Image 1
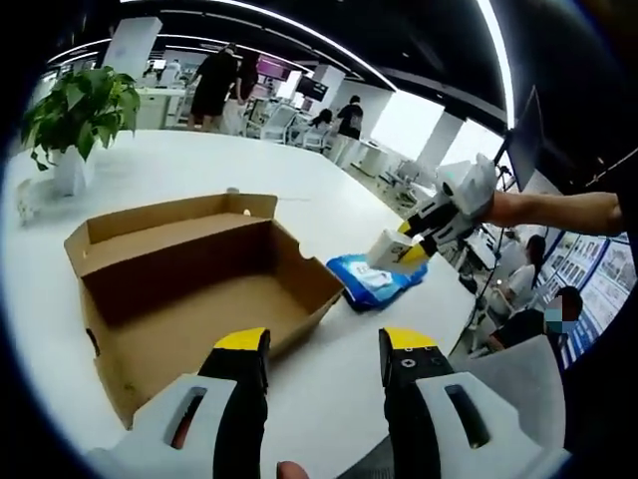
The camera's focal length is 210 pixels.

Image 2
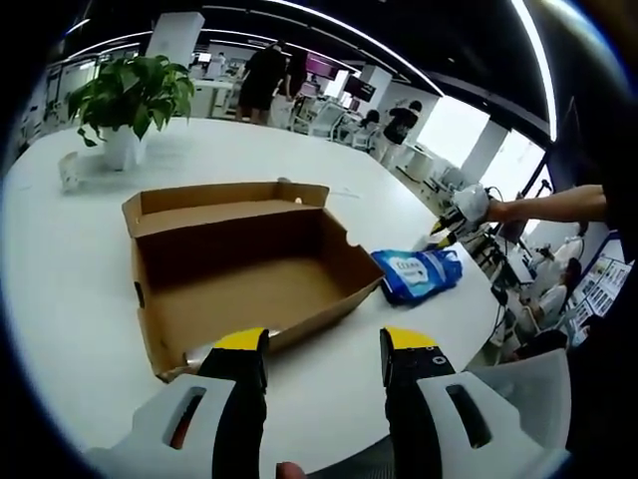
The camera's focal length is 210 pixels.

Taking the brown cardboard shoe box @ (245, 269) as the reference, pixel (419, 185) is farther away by 387.4 cm.
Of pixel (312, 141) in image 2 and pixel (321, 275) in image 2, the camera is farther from pixel (312, 141) in image 2.
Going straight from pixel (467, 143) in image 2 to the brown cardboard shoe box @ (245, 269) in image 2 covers 543.0 cm.
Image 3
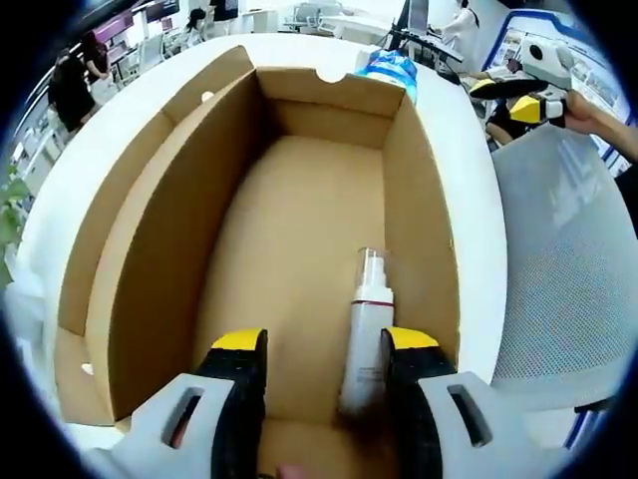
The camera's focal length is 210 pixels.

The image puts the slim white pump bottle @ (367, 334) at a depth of 12.2 cm.
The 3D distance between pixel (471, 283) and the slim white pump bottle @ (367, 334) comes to 13.6 cm.
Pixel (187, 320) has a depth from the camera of 12.3 cm.
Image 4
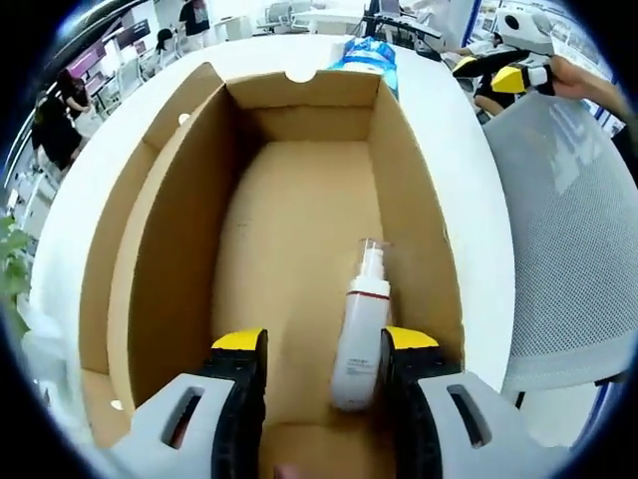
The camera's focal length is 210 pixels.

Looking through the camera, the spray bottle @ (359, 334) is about 11.2 cm away.
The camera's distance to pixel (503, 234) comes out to 18.8 cm.
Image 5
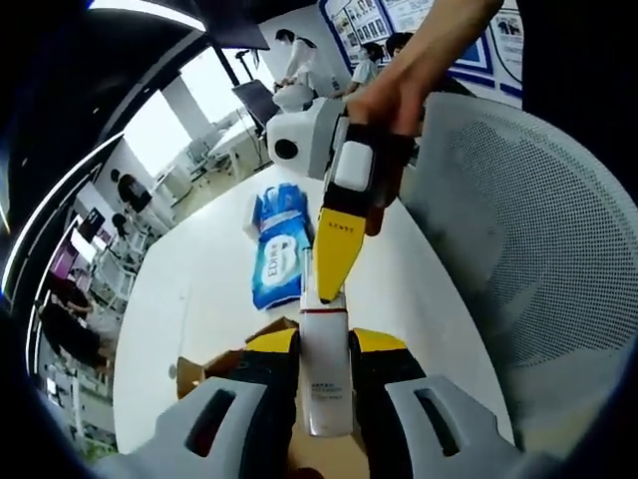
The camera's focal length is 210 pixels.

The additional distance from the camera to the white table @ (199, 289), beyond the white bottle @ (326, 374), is 36.6 cm.
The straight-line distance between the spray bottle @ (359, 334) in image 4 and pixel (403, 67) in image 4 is 57.1 cm.
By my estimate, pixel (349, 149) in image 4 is 22.2 cm from the camera.
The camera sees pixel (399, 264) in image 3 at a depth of 14.8 cm.
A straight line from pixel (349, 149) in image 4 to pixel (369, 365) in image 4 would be 20.9 cm long.
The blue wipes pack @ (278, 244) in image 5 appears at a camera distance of 38.7 cm.
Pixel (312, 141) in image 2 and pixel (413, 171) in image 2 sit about 402.9 cm from each other.
